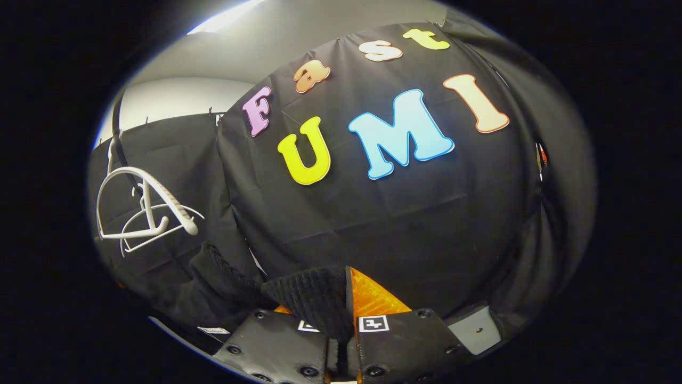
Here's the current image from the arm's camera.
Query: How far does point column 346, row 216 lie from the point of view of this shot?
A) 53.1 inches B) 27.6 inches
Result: B)
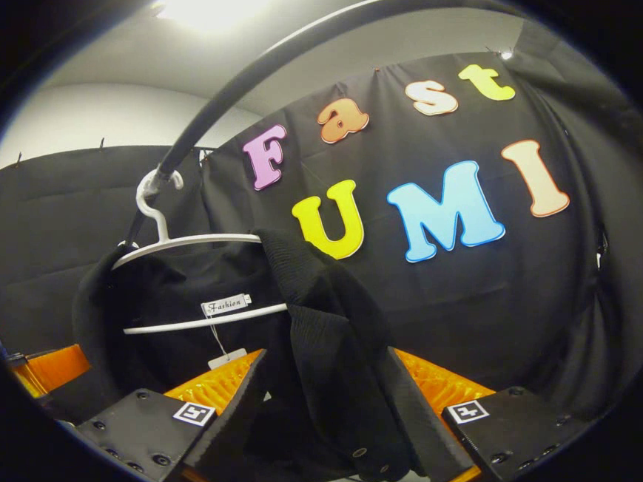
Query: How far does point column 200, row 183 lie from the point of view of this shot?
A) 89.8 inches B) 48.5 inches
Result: B)
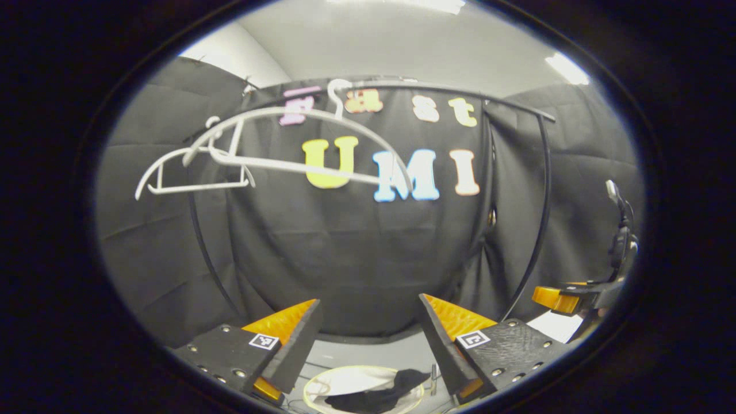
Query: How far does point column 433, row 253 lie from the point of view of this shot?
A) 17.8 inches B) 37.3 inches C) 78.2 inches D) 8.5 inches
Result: B)
